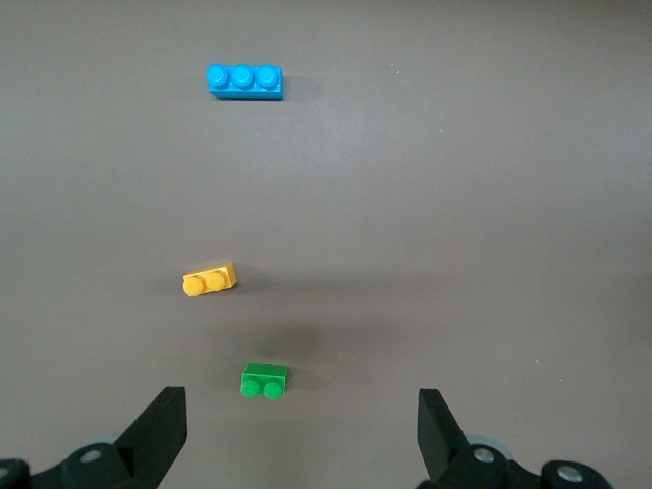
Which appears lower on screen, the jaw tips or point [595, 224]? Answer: The jaw tips are lower in the photo.
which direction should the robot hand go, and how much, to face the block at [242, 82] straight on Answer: 10.0 centimeters left and 24.5 centimeters up.
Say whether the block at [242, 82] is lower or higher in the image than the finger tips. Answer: In the image, the block at [242, 82] appears higher than the finger tips.
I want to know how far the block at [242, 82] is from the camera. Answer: 50.2 centimeters.
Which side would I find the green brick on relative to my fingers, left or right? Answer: From what I can see, left.
